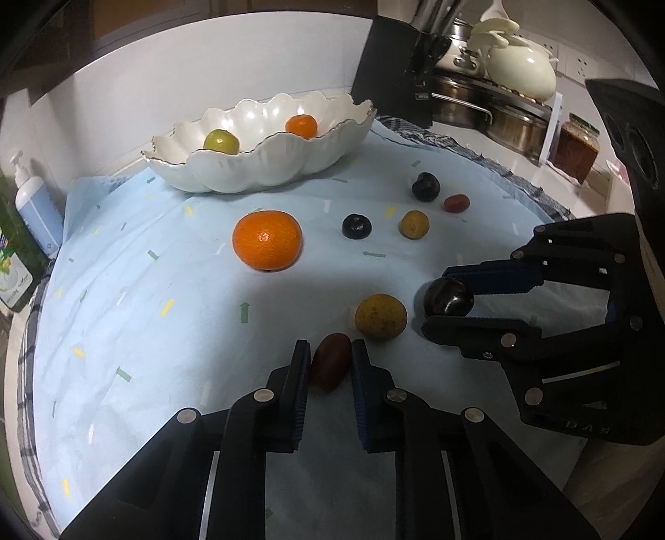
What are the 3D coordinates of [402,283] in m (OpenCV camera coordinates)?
(0.046, 0.000, 0.158)

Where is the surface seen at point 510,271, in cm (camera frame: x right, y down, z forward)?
(9.2, -0.6, 10.7)

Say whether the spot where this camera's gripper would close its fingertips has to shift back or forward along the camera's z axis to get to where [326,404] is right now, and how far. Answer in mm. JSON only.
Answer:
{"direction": "back", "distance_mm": 18}

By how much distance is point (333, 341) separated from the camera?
0.121 m

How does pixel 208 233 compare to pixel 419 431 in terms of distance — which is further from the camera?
pixel 208 233

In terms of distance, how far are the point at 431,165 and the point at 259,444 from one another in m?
0.309

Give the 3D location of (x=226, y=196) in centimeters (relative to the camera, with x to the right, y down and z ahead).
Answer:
(-10.6, -8.8, 23.7)

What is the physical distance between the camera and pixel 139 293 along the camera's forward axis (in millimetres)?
160

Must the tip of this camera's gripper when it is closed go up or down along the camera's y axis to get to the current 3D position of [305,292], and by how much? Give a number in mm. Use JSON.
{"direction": "up", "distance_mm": 29}

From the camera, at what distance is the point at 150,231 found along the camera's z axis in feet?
0.685

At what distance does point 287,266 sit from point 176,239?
115 millimetres

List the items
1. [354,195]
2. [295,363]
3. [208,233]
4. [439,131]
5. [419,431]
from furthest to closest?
[439,131], [354,195], [208,233], [295,363], [419,431]

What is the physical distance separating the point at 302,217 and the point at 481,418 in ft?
0.615

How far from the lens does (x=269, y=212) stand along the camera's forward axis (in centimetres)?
16.2

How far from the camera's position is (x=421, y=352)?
12.7cm

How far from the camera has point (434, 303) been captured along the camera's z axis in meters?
0.126

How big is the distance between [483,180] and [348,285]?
0.721 feet

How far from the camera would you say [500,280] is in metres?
0.114

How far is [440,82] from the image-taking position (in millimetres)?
380

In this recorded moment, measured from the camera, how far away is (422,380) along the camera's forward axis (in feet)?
0.384

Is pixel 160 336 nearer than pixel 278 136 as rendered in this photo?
Yes

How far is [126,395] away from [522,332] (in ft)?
0.689

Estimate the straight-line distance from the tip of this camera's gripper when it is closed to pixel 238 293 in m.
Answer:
0.070

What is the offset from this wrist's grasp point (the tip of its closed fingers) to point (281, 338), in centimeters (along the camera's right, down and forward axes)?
(-2.6, -0.4, 0.6)

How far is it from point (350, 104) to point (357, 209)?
20.0 cm

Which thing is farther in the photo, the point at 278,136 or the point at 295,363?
the point at 278,136

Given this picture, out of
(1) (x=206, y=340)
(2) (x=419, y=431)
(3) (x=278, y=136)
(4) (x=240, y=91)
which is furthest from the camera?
(4) (x=240, y=91)
